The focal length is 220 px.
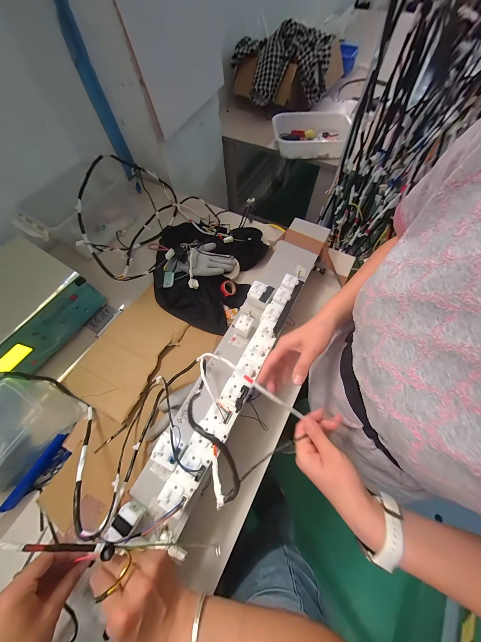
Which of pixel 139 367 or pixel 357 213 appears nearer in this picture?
pixel 139 367

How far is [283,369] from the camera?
38.5 cm

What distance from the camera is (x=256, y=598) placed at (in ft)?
1.22

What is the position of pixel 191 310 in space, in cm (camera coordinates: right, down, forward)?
(-13.2, -2.7, 58.3)

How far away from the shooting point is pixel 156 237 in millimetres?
743

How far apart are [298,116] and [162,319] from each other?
3.596ft

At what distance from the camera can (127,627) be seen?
227mm

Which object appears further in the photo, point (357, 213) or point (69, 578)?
point (357, 213)

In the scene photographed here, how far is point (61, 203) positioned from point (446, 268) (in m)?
1.03

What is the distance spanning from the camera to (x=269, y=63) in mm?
1006

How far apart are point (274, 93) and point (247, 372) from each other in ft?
4.39

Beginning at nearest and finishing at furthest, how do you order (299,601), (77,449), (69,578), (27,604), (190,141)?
1. (27,604)
2. (69,578)
3. (299,601)
4. (77,449)
5. (190,141)

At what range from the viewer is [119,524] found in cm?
33.2

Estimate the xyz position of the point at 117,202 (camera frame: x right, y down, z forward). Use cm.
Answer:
(-40.9, -39.5, 72.4)

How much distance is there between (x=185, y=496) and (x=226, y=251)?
58.1 centimetres

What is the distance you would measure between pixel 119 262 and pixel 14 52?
455 millimetres

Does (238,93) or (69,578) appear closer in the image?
(69,578)

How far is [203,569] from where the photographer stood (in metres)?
0.40

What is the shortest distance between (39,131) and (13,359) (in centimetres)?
61.4

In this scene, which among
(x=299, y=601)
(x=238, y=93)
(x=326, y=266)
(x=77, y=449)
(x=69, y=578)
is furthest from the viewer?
(x=238, y=93)

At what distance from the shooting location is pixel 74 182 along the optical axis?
0.73 meters

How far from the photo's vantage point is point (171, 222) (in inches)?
30.55

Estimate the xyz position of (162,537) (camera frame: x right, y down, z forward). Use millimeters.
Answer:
(-126, 349, 351)
